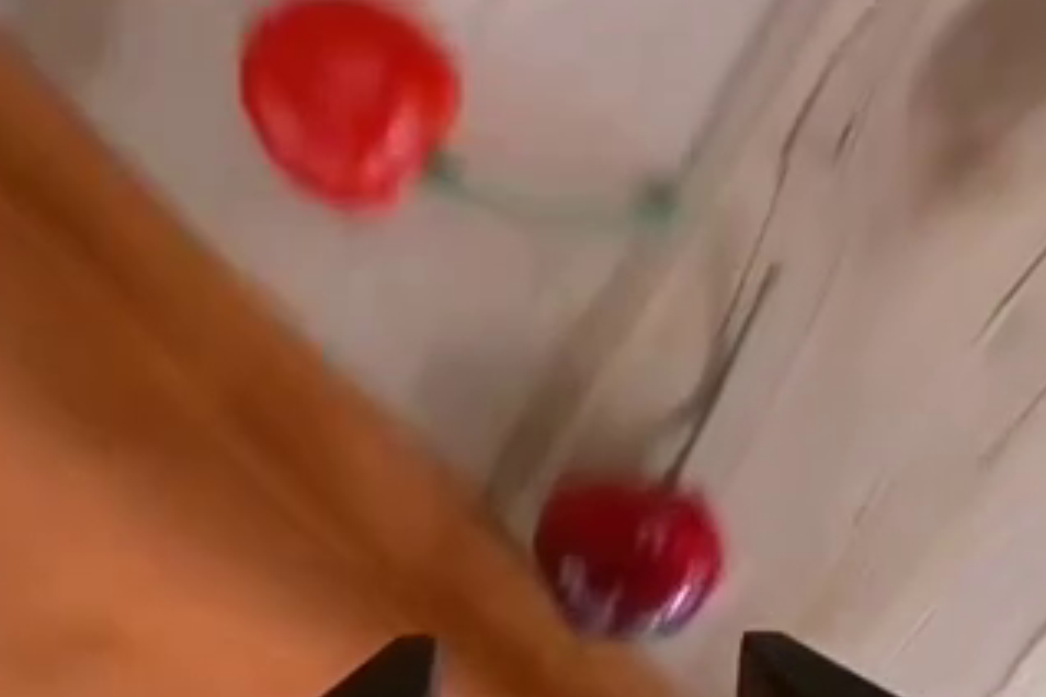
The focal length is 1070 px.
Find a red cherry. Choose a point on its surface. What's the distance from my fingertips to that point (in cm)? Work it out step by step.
Where the fingertips would meet: at (604, 676), depth ≈ 10.9 cm
Red cherry: at (343, 67), depth ≈ 11.6 cm
Ahead = object depth - fingertip depth = 11.6 - 10.9 = 0.7 cm
Right of the fingertips ≈ -2.8 cm
Down from the fingertips ≈ -6.5 cm
Straight-line distance = √(ahead² + right² + down²) = √(0.7² + (-2.8)² + (-6.5)²) = 7.1 cm
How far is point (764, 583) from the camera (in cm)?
15.3
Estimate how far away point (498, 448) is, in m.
0.146
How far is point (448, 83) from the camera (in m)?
0.123
